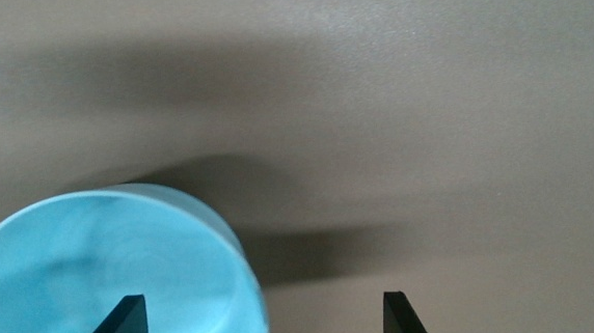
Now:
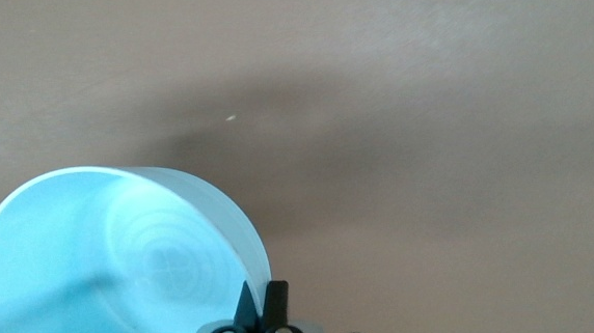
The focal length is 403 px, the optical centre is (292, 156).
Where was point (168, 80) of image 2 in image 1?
out of view
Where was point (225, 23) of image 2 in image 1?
out of view
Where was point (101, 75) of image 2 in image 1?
out of view
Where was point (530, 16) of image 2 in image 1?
[410, 18]
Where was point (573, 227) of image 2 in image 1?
[449, 331]
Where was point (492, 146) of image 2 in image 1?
[344, 214]
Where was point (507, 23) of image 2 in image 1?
[375, 25]
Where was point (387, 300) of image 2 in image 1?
out of view
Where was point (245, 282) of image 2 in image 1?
on the gripper
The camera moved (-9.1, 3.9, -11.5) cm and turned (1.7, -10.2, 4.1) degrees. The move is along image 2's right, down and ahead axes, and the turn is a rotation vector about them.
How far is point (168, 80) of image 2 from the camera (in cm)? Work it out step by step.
In image 1: out of view, so can't triangulate
Depth ≈ 32.1 cm
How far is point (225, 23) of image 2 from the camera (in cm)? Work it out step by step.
In image 1: out of view, so can't triangulate
Depth ≈ 30.8 cm
